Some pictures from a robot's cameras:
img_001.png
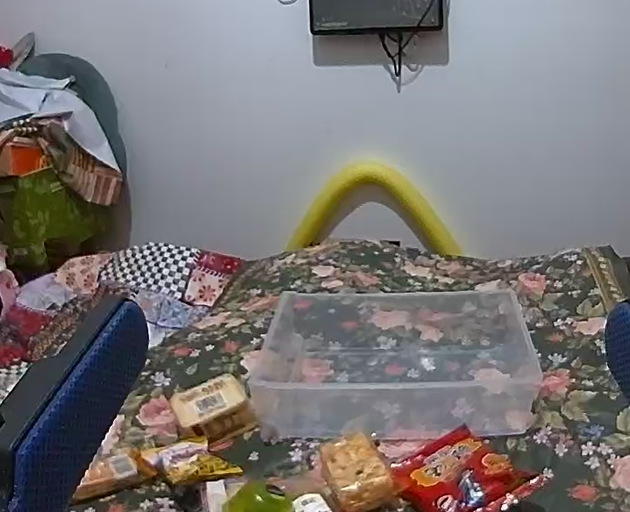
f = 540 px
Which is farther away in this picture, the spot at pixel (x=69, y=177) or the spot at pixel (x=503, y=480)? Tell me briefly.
Looks like the spot at pixel (x=69, y=177).
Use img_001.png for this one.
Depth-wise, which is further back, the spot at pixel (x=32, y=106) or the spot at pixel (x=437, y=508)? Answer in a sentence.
That's the spot at pixel (x=32, y=106).
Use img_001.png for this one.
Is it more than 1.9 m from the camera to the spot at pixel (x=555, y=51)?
nope
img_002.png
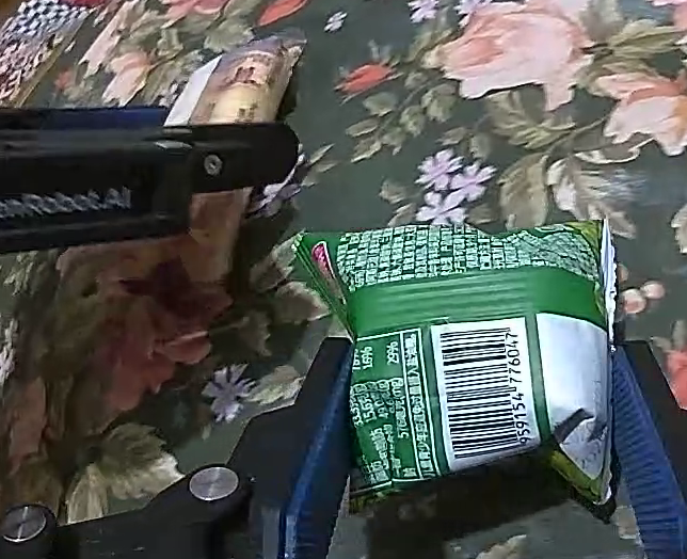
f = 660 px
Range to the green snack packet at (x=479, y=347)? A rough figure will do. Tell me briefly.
0.1 m from the camera.
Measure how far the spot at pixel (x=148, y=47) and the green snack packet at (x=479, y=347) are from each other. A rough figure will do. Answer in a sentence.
They're about 0.3 m apart.
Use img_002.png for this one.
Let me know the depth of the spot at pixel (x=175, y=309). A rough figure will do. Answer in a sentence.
Its depth is about 0.2 m.
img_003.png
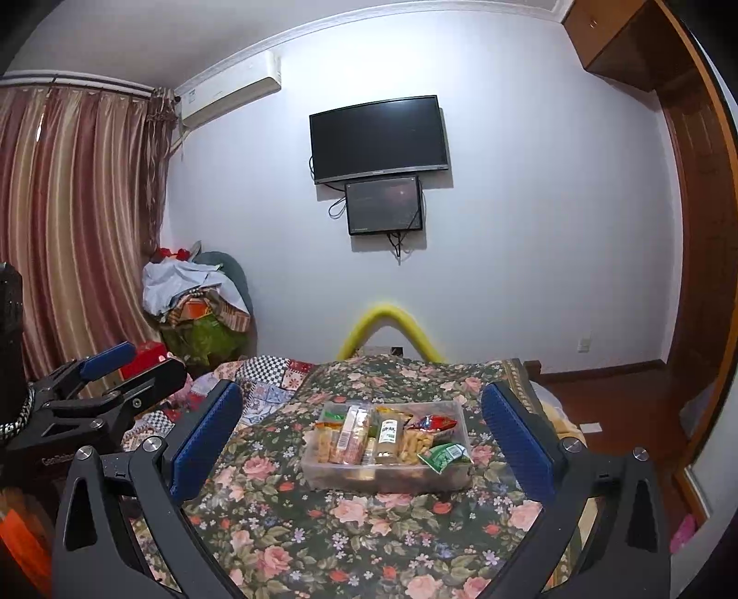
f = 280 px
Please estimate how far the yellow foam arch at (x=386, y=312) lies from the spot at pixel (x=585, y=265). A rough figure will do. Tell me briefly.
~1.2 m
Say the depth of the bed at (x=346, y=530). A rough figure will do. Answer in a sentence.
It's about 0.3 m away.
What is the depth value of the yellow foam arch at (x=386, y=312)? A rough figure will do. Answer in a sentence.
The depth is 1.6 m.
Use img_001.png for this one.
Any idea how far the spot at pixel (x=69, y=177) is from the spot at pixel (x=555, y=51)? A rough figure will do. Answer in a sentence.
That's roughly 1.6 m.
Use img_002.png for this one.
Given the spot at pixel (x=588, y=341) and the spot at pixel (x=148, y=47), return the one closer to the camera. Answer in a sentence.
The spot at pixel (x=588, y=341) is in front.
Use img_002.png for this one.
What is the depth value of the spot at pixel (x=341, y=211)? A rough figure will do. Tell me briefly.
0.2 m or so.
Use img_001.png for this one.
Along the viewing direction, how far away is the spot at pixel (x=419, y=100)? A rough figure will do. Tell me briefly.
1.6 m or so.
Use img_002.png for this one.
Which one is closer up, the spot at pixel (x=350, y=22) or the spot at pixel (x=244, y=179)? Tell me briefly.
The spot at pixel (x=244, y=179), by the look of it.
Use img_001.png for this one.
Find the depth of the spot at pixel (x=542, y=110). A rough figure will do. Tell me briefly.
Maybe 1.5 m.
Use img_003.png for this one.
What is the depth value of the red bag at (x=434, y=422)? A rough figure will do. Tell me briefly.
Looks like 0.4 m.
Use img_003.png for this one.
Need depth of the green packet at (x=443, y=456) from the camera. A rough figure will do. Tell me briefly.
Estimated at 0.3 m.
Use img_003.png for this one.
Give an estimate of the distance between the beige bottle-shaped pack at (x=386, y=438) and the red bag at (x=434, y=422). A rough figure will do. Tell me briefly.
0.1 m or so.
